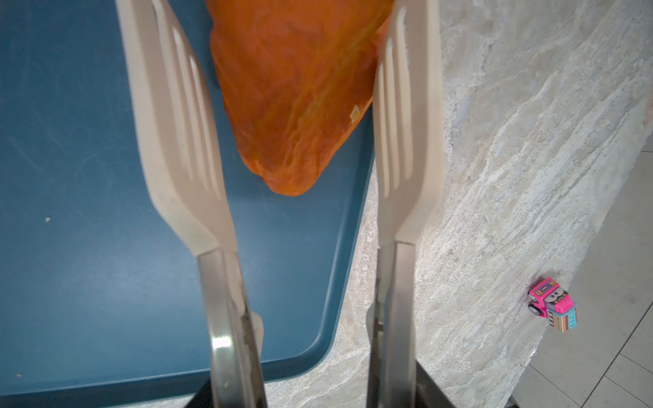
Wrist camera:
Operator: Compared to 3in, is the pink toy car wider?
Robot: Nope.
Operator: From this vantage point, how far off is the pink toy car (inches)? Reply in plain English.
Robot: The pink toy car sits about 9.9in away.
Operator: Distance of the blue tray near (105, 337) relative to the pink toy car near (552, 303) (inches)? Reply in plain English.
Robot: It comes to 16.3in.
